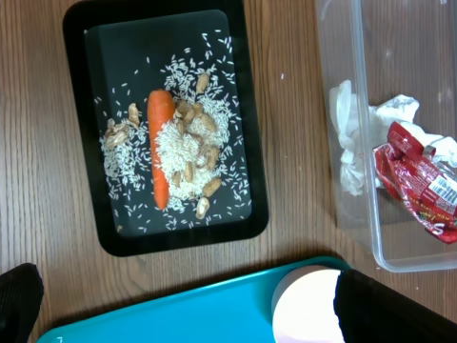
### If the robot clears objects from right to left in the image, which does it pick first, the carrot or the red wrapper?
The red wrapper

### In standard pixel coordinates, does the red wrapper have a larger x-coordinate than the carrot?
Yes

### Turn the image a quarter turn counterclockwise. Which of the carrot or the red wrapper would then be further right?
The red wrapper

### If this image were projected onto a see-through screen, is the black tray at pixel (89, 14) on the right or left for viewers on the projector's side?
Left

